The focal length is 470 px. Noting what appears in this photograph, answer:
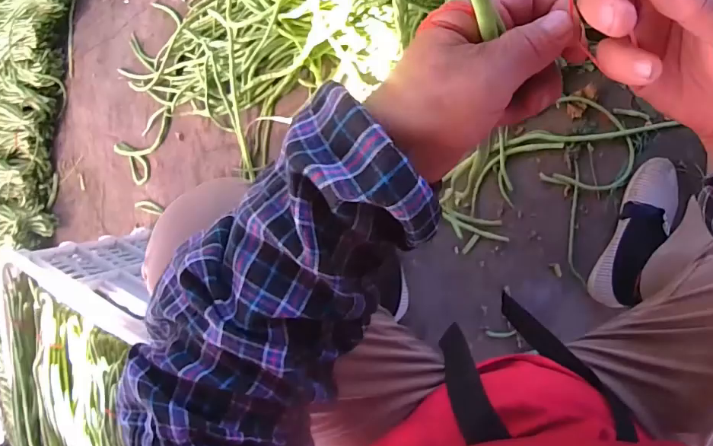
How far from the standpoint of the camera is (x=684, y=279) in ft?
1.04

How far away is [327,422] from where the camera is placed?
0.36 meters

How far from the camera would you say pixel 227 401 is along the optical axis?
0.23 meters

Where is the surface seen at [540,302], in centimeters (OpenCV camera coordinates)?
(27.3, 12.6, 66.9)

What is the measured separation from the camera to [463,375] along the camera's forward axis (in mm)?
399

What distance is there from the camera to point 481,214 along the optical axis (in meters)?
0.67

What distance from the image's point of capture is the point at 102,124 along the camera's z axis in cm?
82.5

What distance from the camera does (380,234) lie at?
210mm

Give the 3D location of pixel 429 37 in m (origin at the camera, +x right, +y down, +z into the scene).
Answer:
(0.029, -0.077, 0.183)

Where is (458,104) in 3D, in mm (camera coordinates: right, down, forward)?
(38, -45, 172)

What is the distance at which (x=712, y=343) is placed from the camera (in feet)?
0.95

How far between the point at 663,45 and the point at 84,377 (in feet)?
2.10

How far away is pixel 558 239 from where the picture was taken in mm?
651

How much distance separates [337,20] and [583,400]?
0.55m
